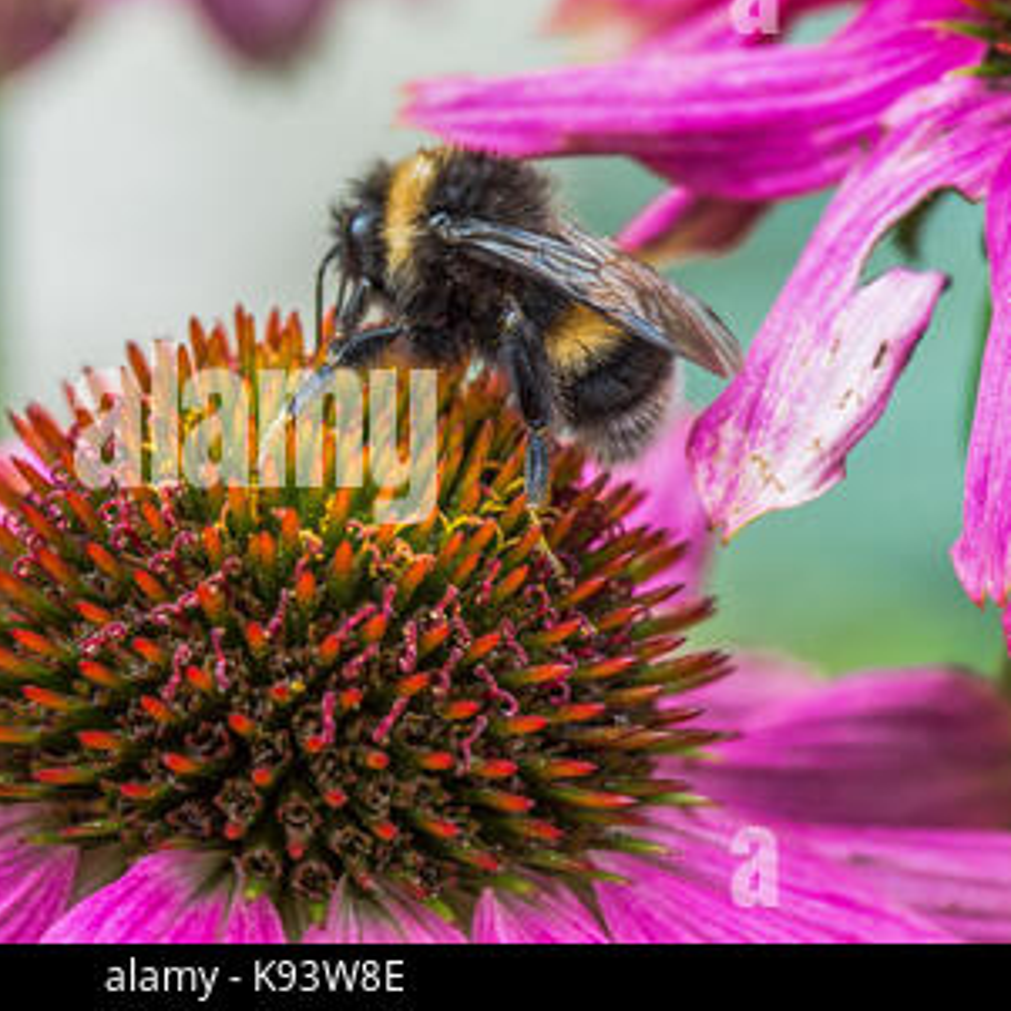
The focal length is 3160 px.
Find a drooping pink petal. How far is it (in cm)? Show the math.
Position in the image: (723, 105)
Opposite edges: (421, 125), (979, 52)
Size in pixels = √((979 − 421)² + (125 − 52)²) = 563 px
Actual size ≈ 2.4 cm
Distance from the camera = focal length × actual size ÷ size in pixels = 3160 × 2.4 ÷ 563 = 13.5 cm
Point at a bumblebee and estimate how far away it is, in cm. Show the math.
Position in the image: (512, 303)
Opposite edges: (334, 216), (730, 374)
Size in pixels = √((730 − 334)² + (374 − 216)²) = 426 px
Actual size ≈ 1.9 cm
Distance from the camera = focal length × actual size ÷ size in pixels = 3160 × 1.9 ÷ 426 = 14.1 cm
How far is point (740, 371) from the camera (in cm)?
12.9
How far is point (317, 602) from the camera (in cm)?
12.9
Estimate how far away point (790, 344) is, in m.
0.128
